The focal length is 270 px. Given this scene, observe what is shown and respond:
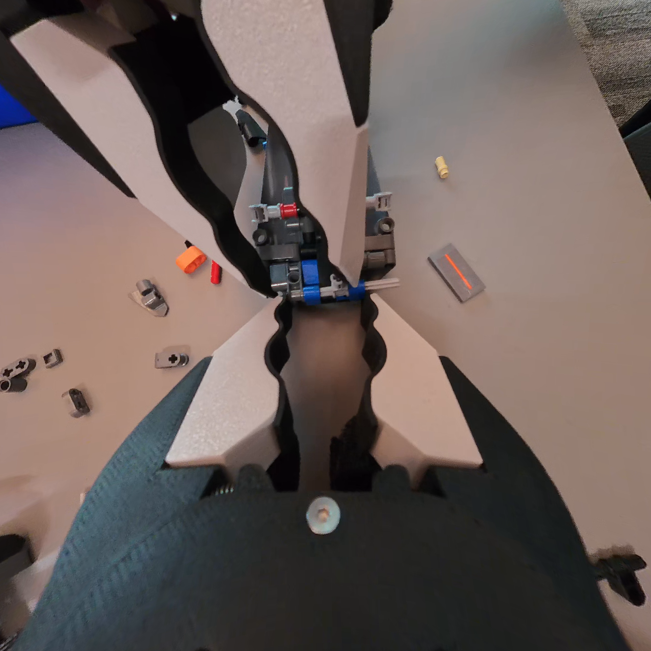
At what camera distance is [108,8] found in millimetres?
69

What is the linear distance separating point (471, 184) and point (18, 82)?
196 millimetres

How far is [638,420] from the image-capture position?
136 mm

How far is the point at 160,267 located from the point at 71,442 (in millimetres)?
102

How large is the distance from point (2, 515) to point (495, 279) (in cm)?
28.2

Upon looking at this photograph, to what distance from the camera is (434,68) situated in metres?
0.186

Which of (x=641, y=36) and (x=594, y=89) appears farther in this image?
(x=641, y=36)

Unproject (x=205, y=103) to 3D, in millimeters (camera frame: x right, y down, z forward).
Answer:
(-41, -76, 94)

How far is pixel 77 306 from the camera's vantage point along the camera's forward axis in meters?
0.156

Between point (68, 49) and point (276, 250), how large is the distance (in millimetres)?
86

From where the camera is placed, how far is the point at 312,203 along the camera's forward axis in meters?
0.086

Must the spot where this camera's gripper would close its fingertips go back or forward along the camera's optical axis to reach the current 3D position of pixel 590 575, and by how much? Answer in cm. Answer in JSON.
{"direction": "back", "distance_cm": 10.6}

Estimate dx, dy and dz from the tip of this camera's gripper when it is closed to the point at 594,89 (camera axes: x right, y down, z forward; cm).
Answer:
(17.5, -13.9, 2.7)

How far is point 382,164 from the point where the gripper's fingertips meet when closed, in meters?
0.095

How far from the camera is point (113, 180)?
0.088m

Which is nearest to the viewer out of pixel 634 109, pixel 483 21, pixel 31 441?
pixel 31 441

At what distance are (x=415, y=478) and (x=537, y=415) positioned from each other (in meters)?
0.114

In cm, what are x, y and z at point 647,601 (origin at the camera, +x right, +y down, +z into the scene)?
(14.1, 12.1, 12.0)

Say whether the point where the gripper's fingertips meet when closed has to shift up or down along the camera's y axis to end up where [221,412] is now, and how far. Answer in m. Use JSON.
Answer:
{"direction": "down", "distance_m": 0.039}

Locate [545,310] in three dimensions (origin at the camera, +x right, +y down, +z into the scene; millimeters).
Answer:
(120, -8, 149)

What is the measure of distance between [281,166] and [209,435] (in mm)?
140

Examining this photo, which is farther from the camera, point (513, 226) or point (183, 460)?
point (513, 226)

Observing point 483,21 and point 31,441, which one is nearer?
point 31,441

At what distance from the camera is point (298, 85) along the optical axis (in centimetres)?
6.3

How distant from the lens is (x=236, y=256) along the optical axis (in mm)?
110

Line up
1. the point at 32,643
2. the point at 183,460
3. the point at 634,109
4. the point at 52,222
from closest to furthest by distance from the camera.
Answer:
1. the point at 32,643
2. the point at 183,460
3. the point at 52,222
4. the point at 634,109

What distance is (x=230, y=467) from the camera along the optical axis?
6.3cm
